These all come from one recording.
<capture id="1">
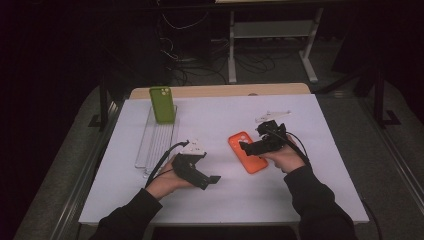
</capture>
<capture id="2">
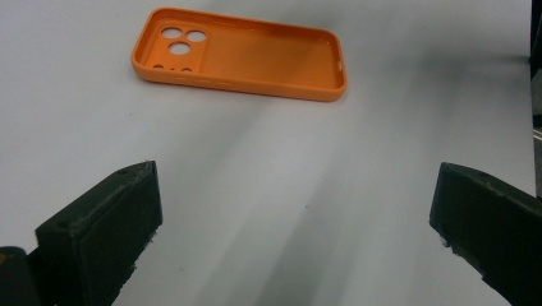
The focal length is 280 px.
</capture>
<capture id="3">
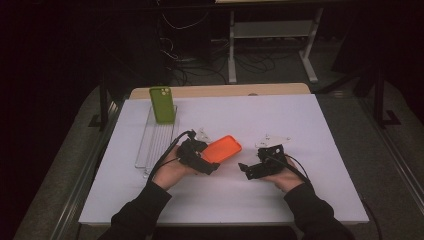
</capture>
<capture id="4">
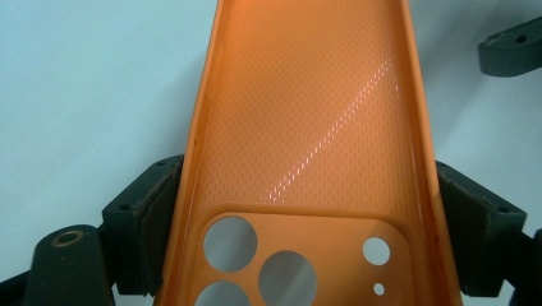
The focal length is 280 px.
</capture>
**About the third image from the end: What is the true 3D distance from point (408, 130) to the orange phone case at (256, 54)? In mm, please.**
129

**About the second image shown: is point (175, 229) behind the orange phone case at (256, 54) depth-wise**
No

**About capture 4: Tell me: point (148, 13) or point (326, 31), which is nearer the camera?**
point (326, 31)

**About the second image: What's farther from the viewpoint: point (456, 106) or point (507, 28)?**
point (507, 28)

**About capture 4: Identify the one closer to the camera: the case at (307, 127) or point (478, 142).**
case at (307, 127)

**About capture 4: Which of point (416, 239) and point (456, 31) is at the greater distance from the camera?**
point (456, 31)

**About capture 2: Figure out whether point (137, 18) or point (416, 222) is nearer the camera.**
point (416, 222)

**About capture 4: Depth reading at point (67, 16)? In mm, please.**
194

